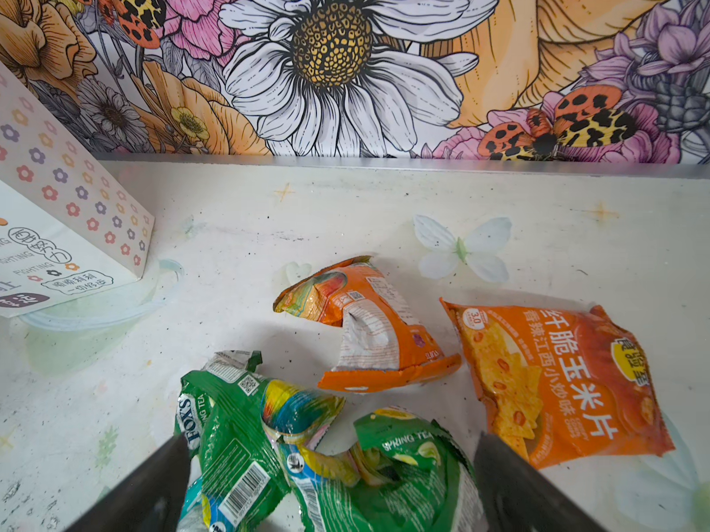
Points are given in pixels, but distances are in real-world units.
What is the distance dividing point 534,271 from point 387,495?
24.6cm

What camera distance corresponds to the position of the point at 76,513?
0.251m

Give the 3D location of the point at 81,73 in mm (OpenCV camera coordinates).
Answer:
(-448, -295, 469)

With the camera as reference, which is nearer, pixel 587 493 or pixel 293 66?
pixel 587 493

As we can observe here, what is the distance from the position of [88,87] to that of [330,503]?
68.4 centimetres

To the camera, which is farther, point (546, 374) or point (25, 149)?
point (25, 149)

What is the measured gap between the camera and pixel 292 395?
0.231 metres

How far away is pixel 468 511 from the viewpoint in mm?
178

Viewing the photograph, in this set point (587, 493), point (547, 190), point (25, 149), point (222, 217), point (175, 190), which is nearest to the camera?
point (587, 493)

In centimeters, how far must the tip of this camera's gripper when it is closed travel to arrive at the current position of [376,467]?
15.5

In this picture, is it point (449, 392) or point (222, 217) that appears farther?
point (222, 217)

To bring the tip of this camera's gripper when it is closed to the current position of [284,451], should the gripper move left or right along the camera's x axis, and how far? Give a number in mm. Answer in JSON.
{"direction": "left", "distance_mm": 37}

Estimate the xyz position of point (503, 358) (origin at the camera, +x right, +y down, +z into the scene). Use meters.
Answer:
(0.113, 0.068, 0.236)

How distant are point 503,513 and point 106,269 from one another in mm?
453

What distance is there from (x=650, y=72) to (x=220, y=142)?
556mm

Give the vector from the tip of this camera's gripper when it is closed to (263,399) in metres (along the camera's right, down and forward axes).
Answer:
(-0.062, 0.040, 0.126)

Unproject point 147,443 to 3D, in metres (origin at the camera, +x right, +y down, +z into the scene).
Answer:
(-0.209, 0.167, 0.276)

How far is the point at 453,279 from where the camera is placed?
322mm

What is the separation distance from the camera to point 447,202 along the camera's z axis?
1.233 ft

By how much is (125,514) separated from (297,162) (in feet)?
1.547

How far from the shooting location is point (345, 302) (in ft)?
0.757

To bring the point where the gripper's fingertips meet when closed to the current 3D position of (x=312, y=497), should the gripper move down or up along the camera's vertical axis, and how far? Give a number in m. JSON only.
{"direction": "down", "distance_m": 0.077}

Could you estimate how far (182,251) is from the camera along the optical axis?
404mm

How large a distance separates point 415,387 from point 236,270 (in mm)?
249

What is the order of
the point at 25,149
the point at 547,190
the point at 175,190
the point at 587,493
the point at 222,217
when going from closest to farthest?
1. the point at 587,493
2. the point at 25,149
3. the point at 547,190
4. the point at 222,217
5. the point at 175,190

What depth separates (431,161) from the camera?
426 mm

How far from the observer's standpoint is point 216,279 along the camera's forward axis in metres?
0.369
